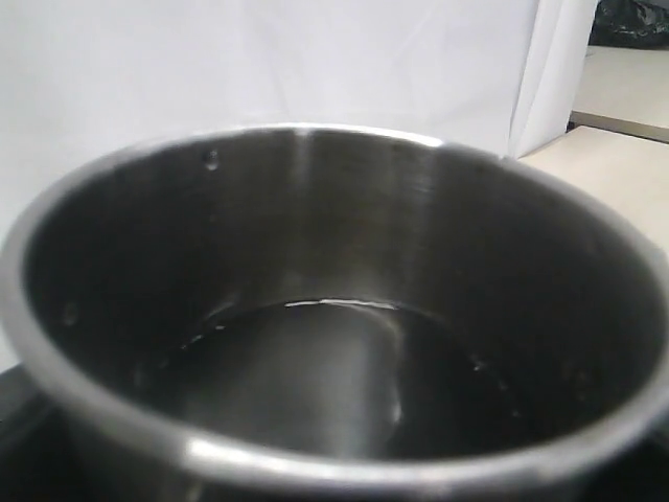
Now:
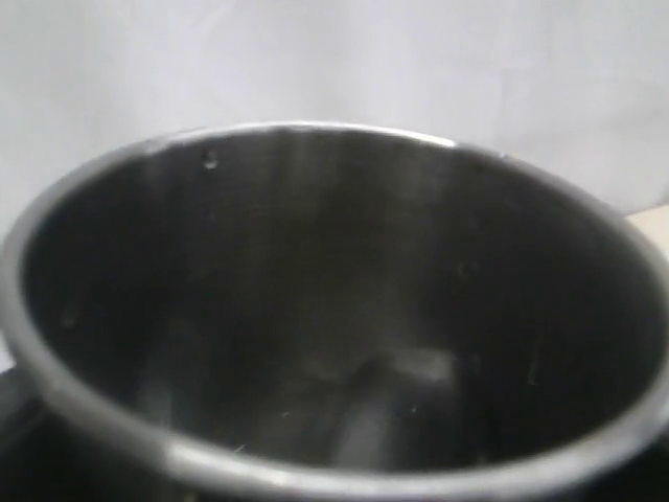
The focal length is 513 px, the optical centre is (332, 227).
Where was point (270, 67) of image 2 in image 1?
out of view
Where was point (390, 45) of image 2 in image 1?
[110, 113]
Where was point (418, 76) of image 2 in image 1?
[151, 138]
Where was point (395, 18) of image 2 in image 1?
[108, 87]
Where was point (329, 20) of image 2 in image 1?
[29, 97]
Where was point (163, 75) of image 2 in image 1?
out of view
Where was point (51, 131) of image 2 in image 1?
out of view
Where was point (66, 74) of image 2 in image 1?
out of view
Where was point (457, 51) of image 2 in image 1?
[186, 110]
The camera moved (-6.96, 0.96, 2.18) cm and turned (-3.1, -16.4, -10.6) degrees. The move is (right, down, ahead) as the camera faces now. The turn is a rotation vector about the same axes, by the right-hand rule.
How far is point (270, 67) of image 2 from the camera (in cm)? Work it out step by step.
Match in image 1: out of view, so can't triangulate
Estimated depth ~ 33.1 cm
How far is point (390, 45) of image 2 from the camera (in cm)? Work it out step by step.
Match in image 1: (110, 113)
Lens distortion: small
Without the rotation = (110, 113) rotated by (3.1, 16.4, 10.6) degrees = (291, 69)
Shift in x = 291 - 390 = -99 px
Pixels from centre = 291 - 332 = -41 px
Depth = (focal length * move right - pixels from centre * move ahead) / shift = (513 * (-6.96) - (-41) * 2.18) / (-99) = (-3570.48 - (-89.38)) / (-99) = -3481.1 / (-99) = 35.2 cm
